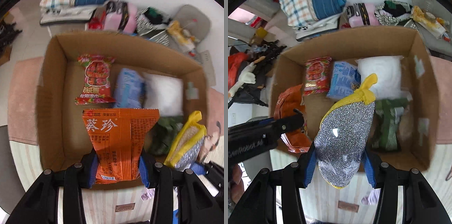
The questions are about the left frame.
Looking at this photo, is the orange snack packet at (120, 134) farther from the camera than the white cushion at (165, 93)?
no
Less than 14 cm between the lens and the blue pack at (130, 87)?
no
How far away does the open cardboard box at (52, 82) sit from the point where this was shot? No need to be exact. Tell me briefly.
The camera is 17 cm from the open cardboard box at (52, 82).
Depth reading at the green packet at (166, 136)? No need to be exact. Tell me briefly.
About 22 cm from the camera.
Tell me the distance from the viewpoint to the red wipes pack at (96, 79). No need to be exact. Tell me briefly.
Depth: 21 cm.
